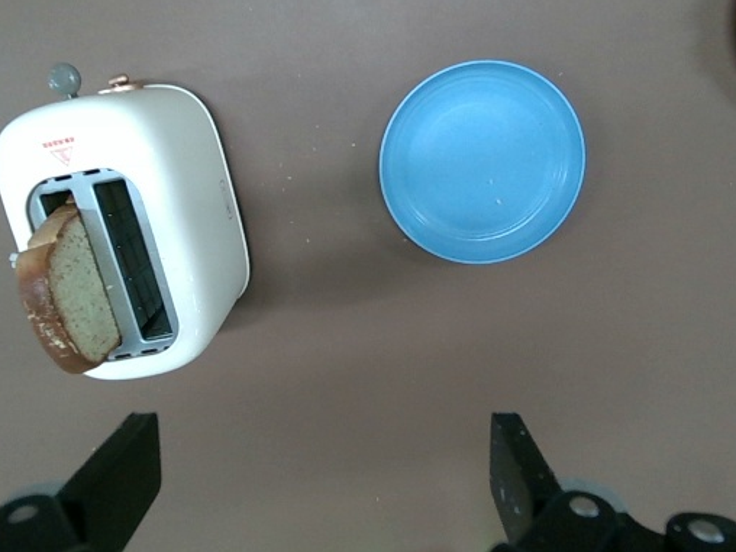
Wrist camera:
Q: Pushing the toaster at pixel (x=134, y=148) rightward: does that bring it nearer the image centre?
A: yes
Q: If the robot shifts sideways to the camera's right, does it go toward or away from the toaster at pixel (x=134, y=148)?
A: away from
